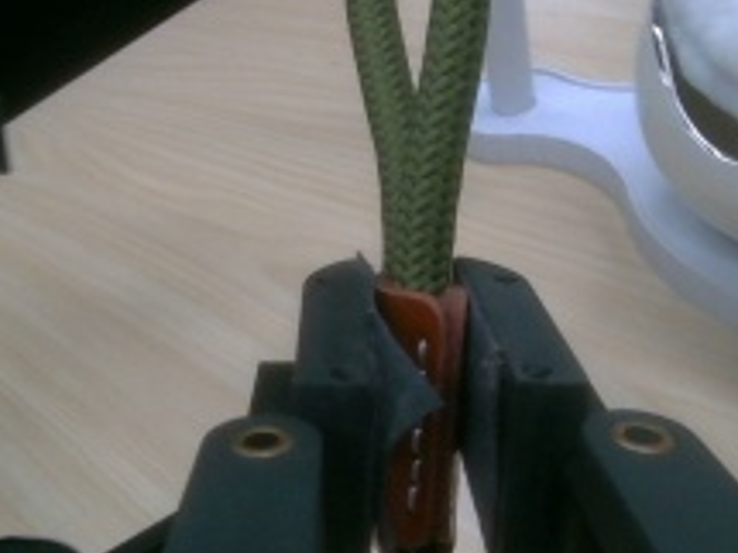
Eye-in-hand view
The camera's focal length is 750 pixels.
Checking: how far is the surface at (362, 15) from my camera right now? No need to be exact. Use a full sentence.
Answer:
The estimated depth of the surface at (362, 15) from the camera is 10 centimetres.
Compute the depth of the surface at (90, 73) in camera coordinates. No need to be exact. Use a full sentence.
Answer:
The camera sees the surface at (90, 73) at a depth of 51 centimetres.
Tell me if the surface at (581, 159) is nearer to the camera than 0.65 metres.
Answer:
Yes
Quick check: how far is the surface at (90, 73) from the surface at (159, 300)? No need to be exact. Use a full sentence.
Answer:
The distance of the surface at (90, 73) from the surface at (159, 300) is about 27 centimetres.
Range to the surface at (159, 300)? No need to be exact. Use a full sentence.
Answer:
The surface at (159, 300) is at a depth of 32 centimetres.
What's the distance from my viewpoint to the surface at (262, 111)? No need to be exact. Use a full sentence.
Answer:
In this image, the depth of the surface at (262, 111) is roughly 42 centimetres.
